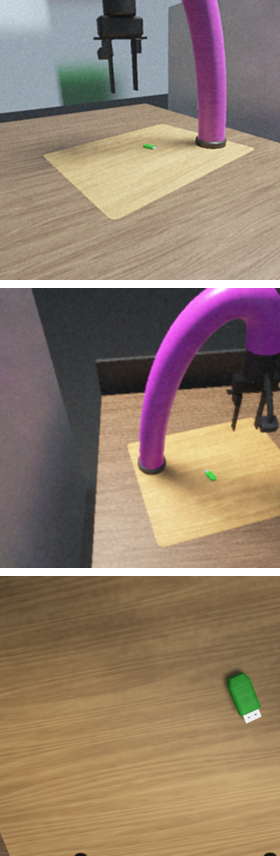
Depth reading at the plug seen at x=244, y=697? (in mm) Seen from the camera, the plug seen at x=244, y=697 lies at a depth of 250 millimetres.
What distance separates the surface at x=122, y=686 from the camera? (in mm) The scene depth at the surface at x=122, y=686 is 258 millimetres.
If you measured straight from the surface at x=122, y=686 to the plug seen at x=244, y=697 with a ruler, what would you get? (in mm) A string stretched from the surface at x=122, y=686 to the plug seen at x=244, y=697 would measure 103 millimetres.
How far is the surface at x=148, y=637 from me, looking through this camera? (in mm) The distance from the camera to the surface at x=148, y=637 comes out to 245 millimetres.
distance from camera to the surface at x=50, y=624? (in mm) The depth of the surface at x=50, y=624 is 242 millimetres.
